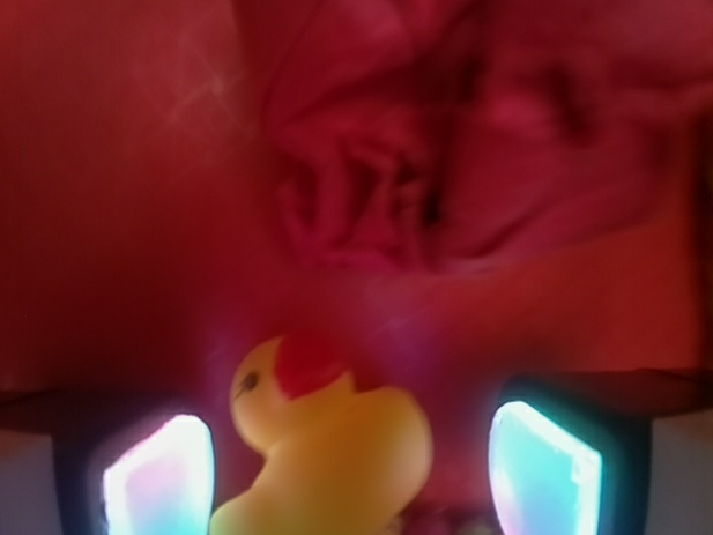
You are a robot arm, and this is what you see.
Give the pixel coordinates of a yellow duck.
(338, 444)
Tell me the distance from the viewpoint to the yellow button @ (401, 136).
not in the image
